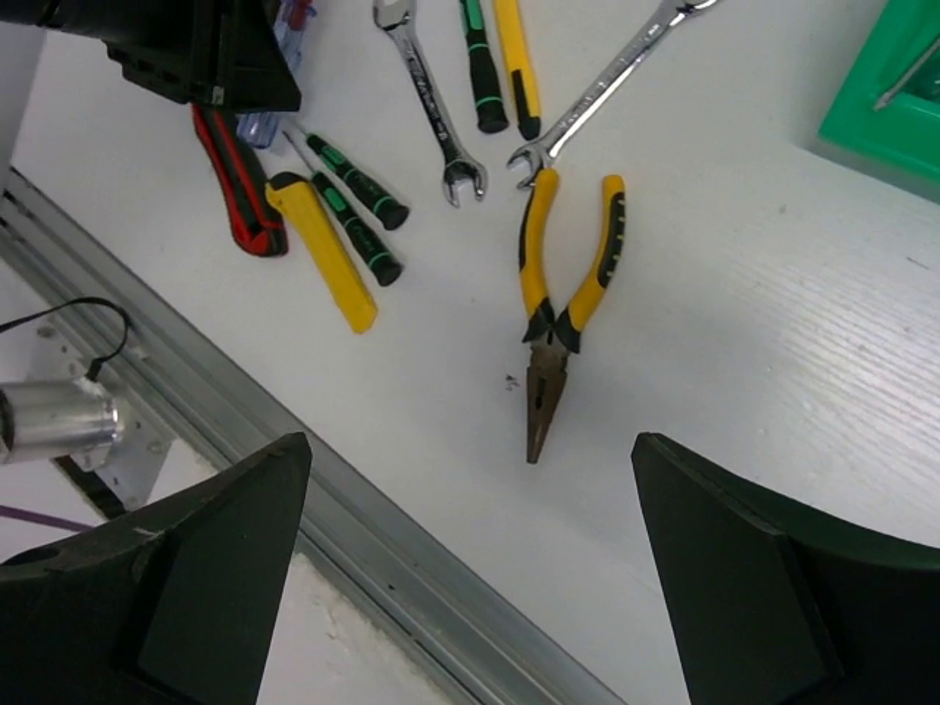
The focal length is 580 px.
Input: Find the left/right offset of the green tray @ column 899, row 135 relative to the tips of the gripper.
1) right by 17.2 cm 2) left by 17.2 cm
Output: 1) right by 17.2 cm
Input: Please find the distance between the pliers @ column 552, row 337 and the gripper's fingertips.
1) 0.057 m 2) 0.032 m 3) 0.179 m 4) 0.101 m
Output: 3) 0.179 m
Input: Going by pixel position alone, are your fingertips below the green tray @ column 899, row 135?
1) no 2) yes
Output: 2) yes
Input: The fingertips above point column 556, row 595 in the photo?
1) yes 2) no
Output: 1) yes
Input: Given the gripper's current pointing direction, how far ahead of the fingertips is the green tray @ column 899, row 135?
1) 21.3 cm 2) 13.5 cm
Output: 2) 13.5 cm
